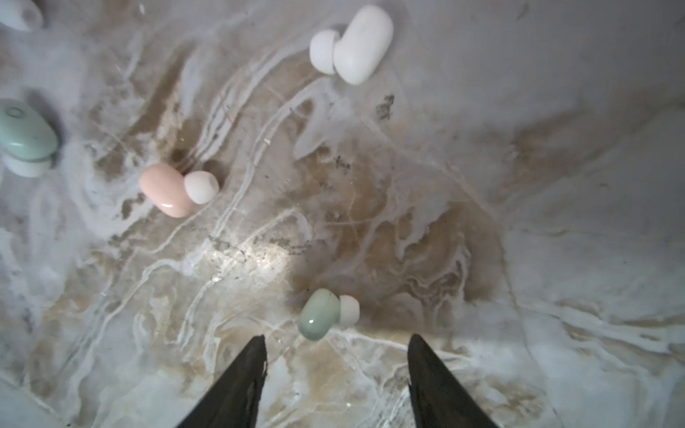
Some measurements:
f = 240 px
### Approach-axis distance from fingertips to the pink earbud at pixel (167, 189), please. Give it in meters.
0.024 meters

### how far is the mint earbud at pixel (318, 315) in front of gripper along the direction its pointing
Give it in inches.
0.4 inches

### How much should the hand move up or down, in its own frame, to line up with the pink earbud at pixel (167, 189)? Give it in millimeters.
up by 54 millimeters

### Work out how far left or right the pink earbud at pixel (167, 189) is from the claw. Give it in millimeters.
left by 64 millimeters

